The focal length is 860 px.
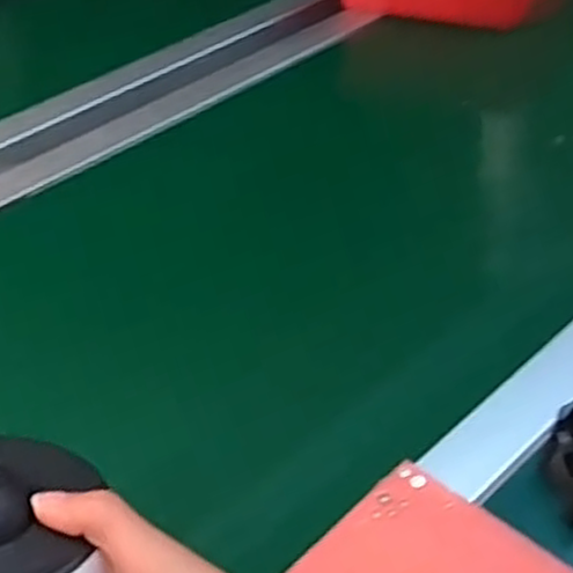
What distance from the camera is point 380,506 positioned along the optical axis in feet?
1.43

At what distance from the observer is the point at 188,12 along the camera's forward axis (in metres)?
1.39

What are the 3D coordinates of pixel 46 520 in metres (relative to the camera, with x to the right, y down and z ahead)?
(-0.087, 0.086, 0.320)

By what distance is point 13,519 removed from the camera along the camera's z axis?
32.5cm

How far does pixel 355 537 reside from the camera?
428mm

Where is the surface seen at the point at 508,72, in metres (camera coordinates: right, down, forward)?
(0.256, -0.246, 0.982)

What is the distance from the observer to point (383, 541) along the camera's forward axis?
0.42 metres

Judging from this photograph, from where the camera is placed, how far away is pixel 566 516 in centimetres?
42.8

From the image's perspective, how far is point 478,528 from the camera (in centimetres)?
41.0

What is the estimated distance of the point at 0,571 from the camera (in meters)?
0.30

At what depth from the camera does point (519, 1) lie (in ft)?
2.84
